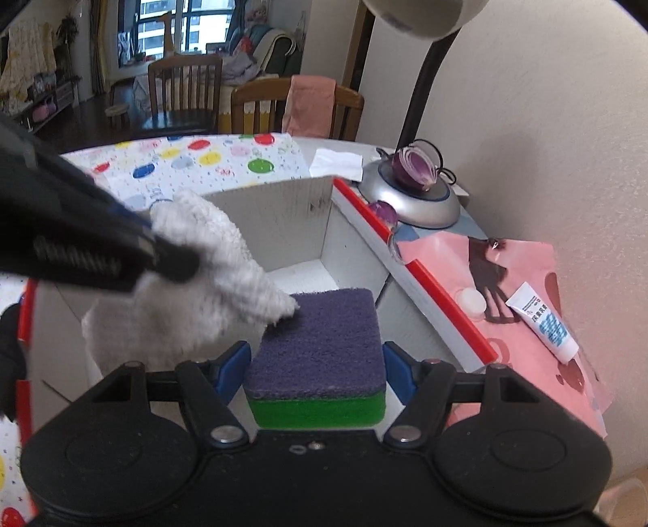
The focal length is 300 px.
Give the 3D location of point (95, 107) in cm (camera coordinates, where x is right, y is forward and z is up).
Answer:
(-281.9, 258.5, 212.2)

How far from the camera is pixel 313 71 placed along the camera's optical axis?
5.352 ft

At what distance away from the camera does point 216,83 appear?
1370 mm

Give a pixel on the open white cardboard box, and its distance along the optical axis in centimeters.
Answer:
(299,211), 27.3 centimeters

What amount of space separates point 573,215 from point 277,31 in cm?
213.1

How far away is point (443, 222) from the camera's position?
1.362 ft

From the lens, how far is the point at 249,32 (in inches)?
111.62

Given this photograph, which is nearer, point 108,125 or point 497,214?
point 497,214

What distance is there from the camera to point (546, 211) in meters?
0.355

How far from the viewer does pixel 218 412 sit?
6.8 cm

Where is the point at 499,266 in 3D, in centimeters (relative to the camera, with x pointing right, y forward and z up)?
(23.6, 34.3, 1.2)

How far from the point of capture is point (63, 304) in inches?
7.42

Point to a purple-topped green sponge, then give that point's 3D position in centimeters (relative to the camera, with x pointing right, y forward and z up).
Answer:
[320, 345], at (0.1, 14.5, -3.4)

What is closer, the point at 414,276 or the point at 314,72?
the point at 414,276

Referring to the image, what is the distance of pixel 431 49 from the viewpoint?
0.313 metres

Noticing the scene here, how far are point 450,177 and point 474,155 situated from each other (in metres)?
0.071

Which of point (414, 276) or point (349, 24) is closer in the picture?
point (414, 276)

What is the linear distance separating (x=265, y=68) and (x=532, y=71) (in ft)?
5.568
